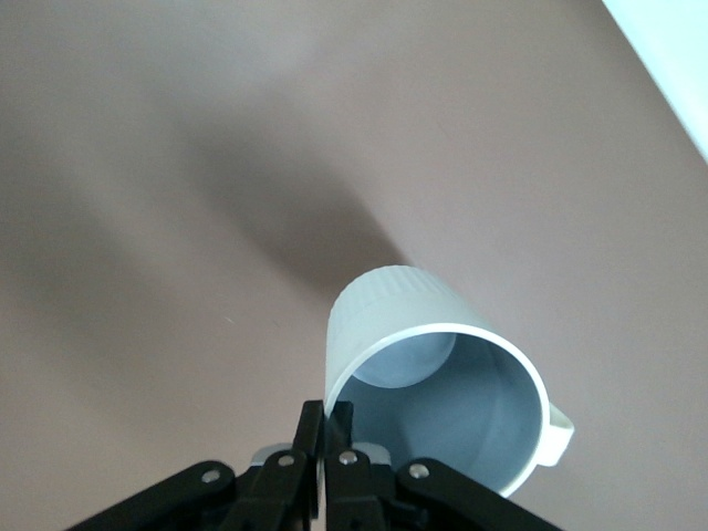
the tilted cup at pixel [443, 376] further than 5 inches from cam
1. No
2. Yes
2

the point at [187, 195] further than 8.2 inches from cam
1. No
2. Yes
2

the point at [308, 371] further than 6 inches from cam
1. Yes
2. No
1

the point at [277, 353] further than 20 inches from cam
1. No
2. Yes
1

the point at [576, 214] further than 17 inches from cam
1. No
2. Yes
1

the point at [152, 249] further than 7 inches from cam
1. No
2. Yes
2

